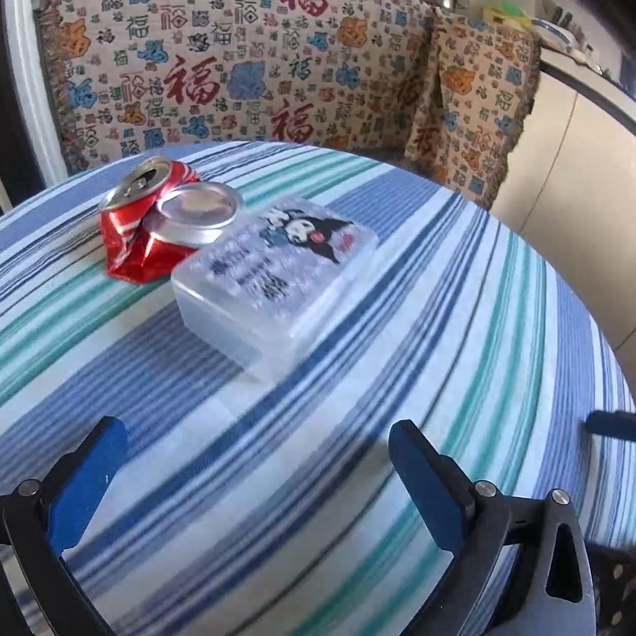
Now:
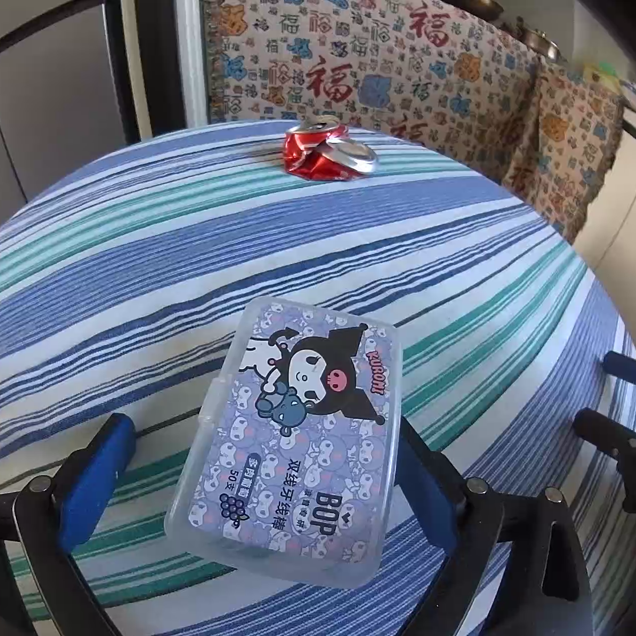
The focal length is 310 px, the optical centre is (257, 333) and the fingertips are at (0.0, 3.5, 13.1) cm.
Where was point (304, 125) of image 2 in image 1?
[123, 186]
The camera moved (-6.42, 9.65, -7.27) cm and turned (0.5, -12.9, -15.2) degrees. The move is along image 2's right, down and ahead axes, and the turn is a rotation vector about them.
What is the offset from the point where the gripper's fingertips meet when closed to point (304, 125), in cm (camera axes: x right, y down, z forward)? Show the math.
In image 1: (123, 186)
Lens distortion: too large to triangulate
Estimated depth ≈ 24.6 cm
Right of the camera ≈ 4.5 cm
Down from the camera ≈ -19.8 cm
Offset = (right, down, depth) - fingertips = (4.5, -19.8, 24.6) - (0.0, 3.5, 13.1) = (4.5, -23.3, 11.5) cm
Between the fingers? no
